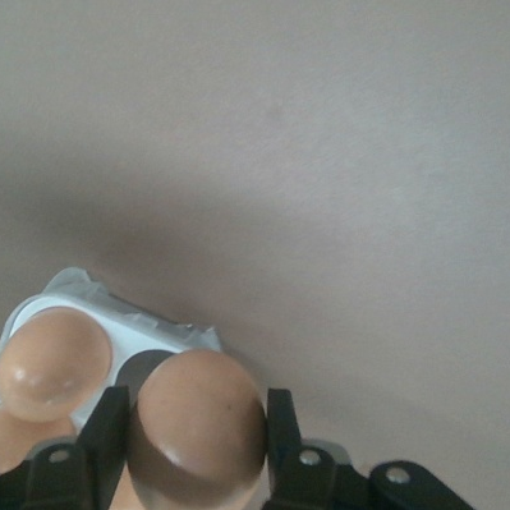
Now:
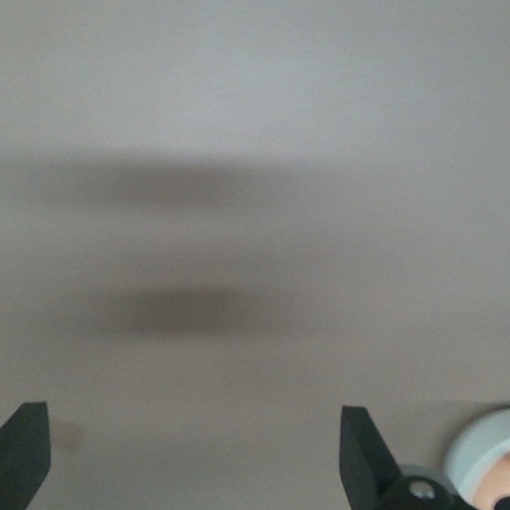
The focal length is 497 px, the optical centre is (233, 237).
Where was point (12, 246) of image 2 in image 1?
[436, 233]
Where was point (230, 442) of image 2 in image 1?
out of view
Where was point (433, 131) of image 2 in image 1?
out of view
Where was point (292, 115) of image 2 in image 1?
out of view
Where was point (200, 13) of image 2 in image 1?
out of view
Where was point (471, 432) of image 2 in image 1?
out of view
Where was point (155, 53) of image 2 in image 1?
out of view
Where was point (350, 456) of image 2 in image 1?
on the gripper
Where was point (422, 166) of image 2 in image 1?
out of view
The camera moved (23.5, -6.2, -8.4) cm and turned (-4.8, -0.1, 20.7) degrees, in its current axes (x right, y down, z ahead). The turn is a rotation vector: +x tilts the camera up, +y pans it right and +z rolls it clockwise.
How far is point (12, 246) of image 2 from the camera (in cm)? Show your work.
Match in image 1: (436, 233)
Lens distortion: small
With the camera's turn undone = (436, 233) rotated by (4.8, 0.1, -20.7) degrees = (417, 119)
Disparity in x = 417 - 12 = 405 px
Pixels from centre = 417 - 233 = 184 px
Depth = (focal length * move right - pixels from centre * move ahead) / disparity = (497 * 23.5 - 184 * (-8.4)) / 405 = (11679.5 - (-1545.6)) / 405 = 13225.1 / 405 = 32.7 cm
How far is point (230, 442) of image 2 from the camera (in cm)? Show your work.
Match in image 1: out of view, so can't triangulate
Estimated depth: about 35.6 cm
